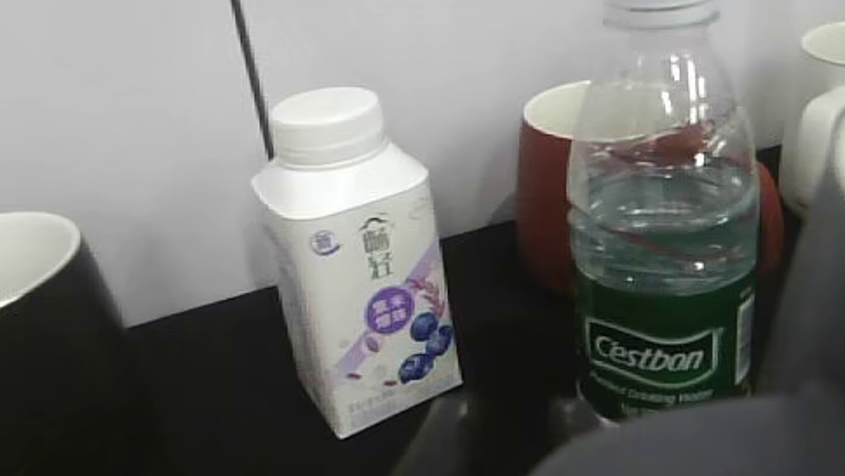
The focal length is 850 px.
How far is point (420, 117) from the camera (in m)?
0.429
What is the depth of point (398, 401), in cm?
32.9
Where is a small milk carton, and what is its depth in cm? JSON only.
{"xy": [361, 262], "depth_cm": 30.2}
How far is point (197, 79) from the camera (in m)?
0.377
